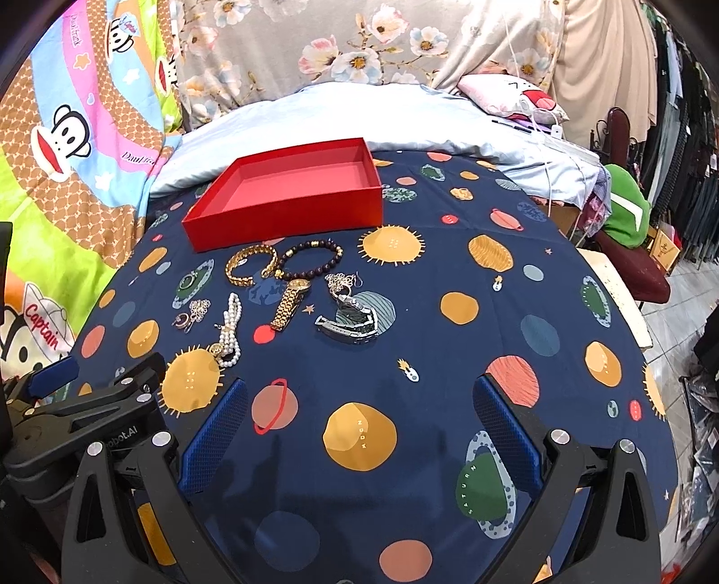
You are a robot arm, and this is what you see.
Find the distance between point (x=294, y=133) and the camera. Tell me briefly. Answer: It's roughly 54.4 centimetres from the lens.
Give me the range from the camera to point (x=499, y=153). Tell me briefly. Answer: Point (x=499, y=153) sits about 48.2 centimetres away.
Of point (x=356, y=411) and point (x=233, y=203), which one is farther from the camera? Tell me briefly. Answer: Point (x=233, y=203) lies farther out.
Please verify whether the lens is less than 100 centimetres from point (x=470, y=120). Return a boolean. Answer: true
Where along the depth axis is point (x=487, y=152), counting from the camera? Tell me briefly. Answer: I'd estimate 48.3 centimetres.
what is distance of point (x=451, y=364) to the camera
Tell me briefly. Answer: Close to 19.5 centimetres.
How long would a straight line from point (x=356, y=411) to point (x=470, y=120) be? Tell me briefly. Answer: 86.8 centimetres
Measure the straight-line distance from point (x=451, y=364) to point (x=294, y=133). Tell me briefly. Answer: My estimate is 59.9 centimetres.
